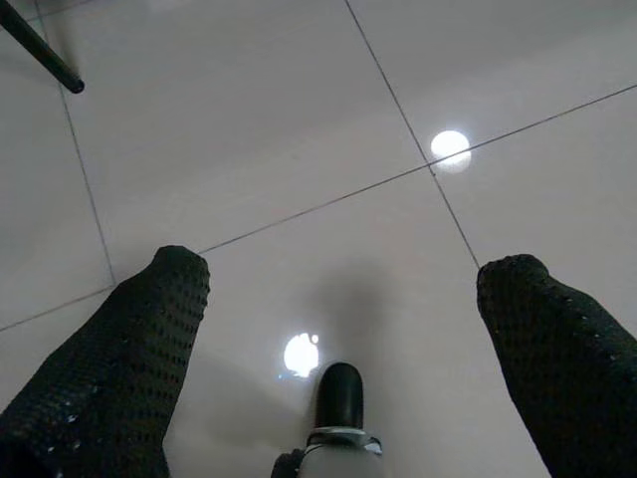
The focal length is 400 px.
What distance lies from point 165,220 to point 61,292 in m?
0.196

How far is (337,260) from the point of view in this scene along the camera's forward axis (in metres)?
0.633

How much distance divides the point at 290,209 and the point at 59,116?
0.437 m

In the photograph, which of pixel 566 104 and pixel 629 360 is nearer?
pixel 629 360

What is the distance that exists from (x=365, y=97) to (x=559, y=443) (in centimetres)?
68.5

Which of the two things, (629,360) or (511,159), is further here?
(511,159)

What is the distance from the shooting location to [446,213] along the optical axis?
0.647 metres

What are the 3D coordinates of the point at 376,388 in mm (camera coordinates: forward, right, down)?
(598, 88, 231)

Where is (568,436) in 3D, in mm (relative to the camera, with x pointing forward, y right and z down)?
(68, 43, 35)

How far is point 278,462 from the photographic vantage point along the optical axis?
0.912 feet

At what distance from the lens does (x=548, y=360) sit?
73 millimetres

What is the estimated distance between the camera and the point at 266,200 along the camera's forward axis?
65.5 cm

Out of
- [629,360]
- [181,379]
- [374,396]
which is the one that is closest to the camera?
[629,360]

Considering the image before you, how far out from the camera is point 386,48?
0.720 metres

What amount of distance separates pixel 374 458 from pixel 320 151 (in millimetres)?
492

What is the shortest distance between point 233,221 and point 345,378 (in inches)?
11.88

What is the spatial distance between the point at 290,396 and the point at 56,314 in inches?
15.22

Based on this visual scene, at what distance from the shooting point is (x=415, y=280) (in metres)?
0.625

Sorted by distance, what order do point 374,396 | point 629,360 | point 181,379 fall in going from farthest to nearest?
point 374,396 > point 181,379 > point 629,360

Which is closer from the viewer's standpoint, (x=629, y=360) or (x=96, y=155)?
(x=629, y=360)

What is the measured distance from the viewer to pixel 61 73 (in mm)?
685

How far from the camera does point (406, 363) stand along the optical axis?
1.975ft

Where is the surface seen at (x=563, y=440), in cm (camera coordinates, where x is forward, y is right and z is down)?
(6.9, 4.3, 3.6)
